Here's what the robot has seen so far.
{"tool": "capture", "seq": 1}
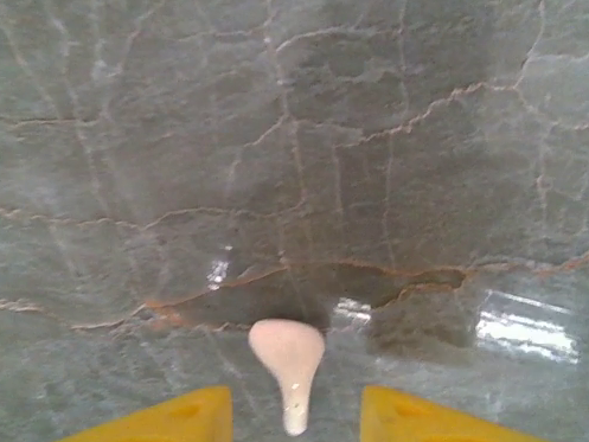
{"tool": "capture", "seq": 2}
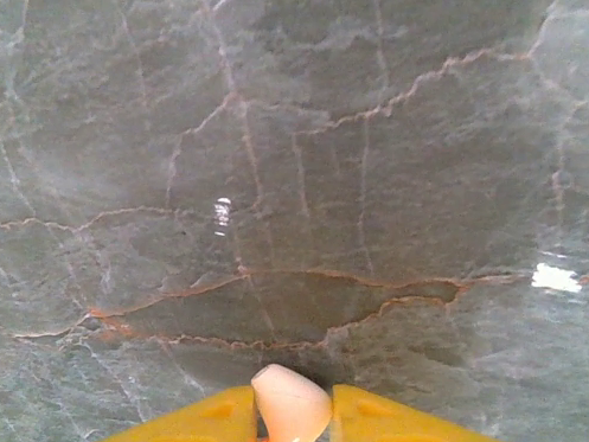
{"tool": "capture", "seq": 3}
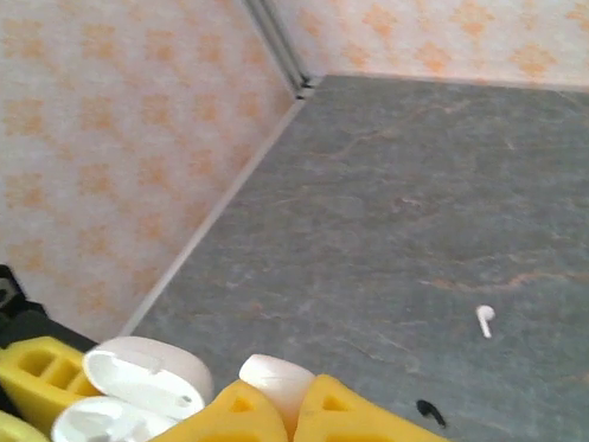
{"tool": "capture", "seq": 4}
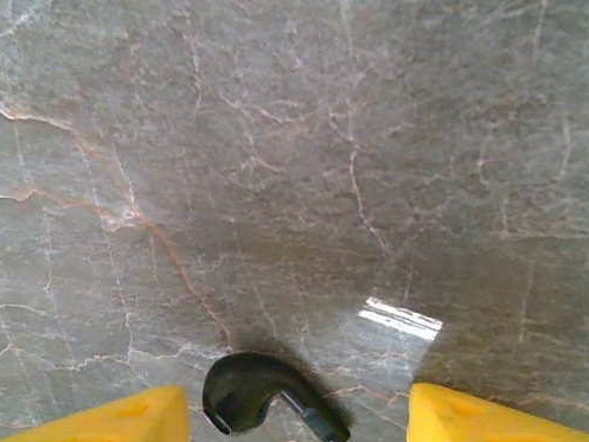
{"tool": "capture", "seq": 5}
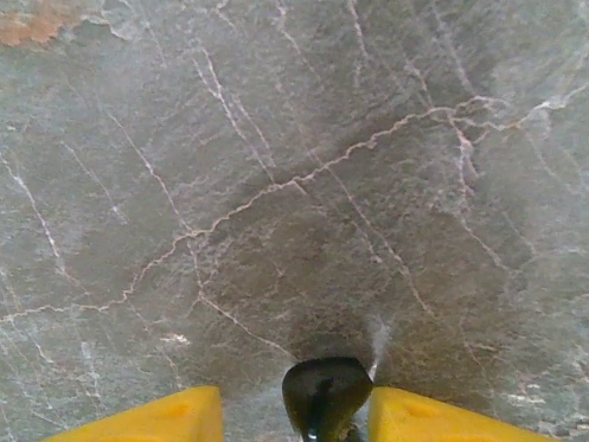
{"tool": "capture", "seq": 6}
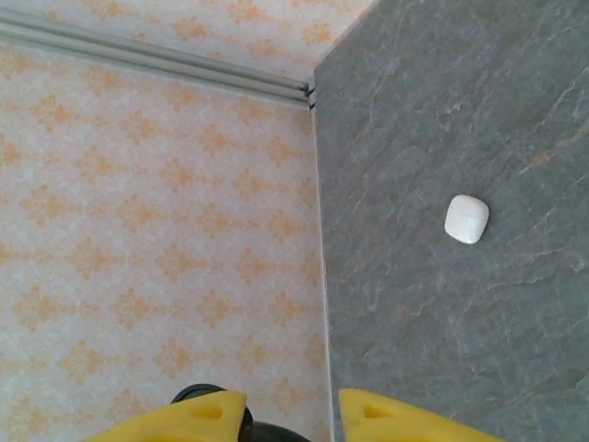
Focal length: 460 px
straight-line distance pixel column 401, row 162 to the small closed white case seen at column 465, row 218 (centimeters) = 14.9
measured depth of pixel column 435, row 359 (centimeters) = 50.9
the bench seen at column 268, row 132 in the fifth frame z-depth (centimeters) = 7.7
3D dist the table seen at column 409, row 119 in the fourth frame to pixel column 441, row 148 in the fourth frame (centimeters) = 0.7
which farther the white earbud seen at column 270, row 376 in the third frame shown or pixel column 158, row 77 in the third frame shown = pixel column 158, row 77 in the third frame shown
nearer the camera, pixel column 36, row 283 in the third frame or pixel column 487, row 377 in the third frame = pixel column 487, row 377 in the third frame
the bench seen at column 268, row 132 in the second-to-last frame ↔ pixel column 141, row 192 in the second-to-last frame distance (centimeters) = 2.7
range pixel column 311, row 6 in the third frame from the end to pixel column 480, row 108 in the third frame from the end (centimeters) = 2.9
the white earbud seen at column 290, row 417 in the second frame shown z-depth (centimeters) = 8.6
